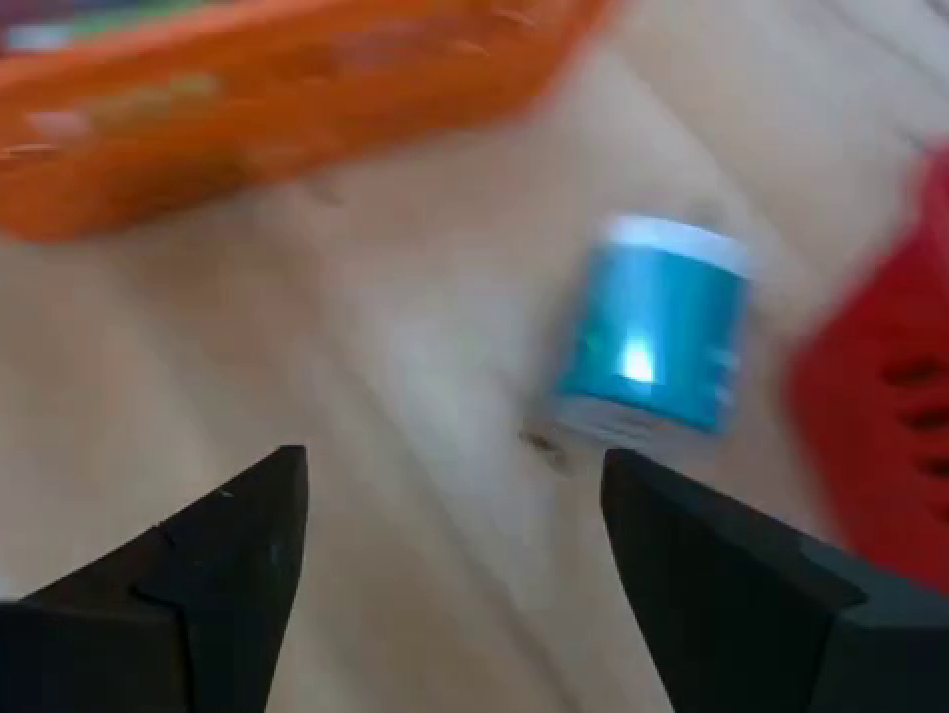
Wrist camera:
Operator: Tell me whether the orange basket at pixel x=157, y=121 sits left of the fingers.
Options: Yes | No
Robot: Yes
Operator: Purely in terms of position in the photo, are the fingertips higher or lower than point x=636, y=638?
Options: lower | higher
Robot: higher
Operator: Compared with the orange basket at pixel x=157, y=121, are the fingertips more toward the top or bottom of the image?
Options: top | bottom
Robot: bottom
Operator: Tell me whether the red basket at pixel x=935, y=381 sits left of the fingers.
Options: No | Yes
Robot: No
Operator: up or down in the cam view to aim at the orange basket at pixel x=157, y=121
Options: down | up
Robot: up
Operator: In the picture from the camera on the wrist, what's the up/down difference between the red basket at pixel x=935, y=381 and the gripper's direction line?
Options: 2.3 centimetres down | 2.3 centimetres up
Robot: 2.3 centimetres up
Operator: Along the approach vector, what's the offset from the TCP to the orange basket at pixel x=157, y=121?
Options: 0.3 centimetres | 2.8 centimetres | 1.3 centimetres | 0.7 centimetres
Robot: 2.8 centimetres
